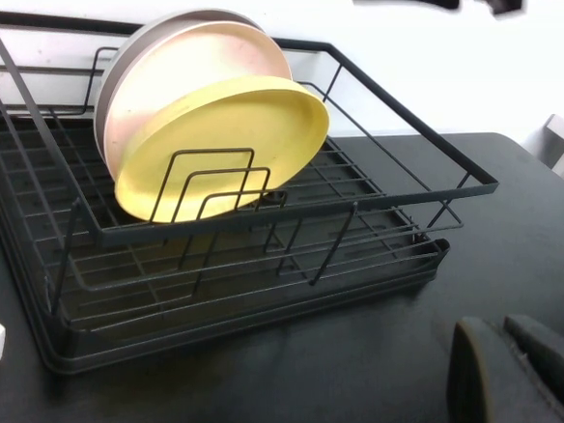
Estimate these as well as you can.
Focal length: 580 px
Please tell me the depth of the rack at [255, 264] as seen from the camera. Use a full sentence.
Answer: From the viewpoint of this photo, the rack at [255, 264] is 559 mm away.
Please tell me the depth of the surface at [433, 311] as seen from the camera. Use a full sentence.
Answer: From the viewpoint of this photo, the surface at [433, 311] is 610 mm away.
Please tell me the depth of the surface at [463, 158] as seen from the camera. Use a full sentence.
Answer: From the viewpoint of this photo, the surface at [463, 158] is 624 mm away.
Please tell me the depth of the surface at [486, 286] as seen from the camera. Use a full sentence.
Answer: From the viewpoint of this photo, the surface at [486, 286] is 685 mm away.
